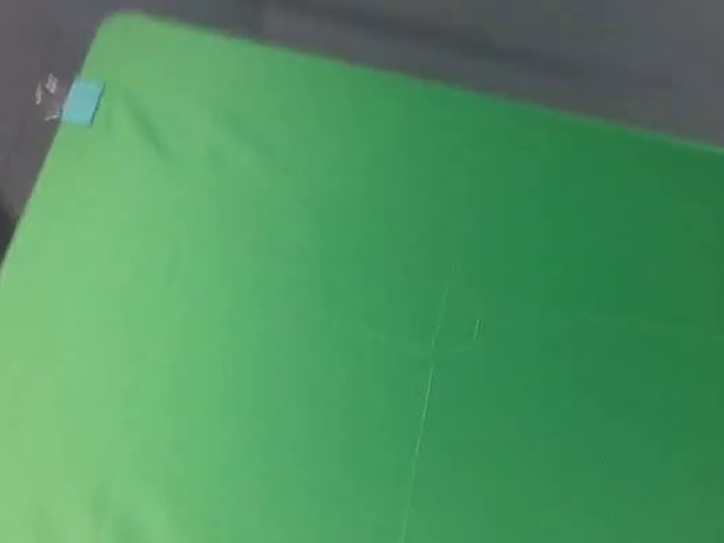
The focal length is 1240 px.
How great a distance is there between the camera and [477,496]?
51.6 cm

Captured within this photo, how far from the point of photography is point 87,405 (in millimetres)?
534

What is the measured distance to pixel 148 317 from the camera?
54.5 cm

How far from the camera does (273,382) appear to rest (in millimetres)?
535

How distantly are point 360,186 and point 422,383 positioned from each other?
9.6 cm

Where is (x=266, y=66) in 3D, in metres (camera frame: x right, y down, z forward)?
(-0.043, -0.095, 0.589)

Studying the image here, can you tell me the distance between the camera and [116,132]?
578 millimetres

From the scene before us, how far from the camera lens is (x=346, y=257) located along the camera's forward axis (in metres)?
0.55

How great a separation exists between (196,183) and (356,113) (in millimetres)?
78

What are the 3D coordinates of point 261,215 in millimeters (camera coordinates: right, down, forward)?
(-43, -25, 561)

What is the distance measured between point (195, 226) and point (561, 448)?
186 millimetres

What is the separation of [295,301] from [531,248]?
0.348 feet

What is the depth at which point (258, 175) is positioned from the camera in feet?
1.86

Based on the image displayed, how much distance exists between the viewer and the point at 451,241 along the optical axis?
0.56 m

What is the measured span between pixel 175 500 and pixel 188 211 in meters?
0.13

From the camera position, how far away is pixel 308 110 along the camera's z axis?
58.0 cm

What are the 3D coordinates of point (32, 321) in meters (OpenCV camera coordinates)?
(-0.134, 0.021, 0.549)

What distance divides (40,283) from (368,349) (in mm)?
140
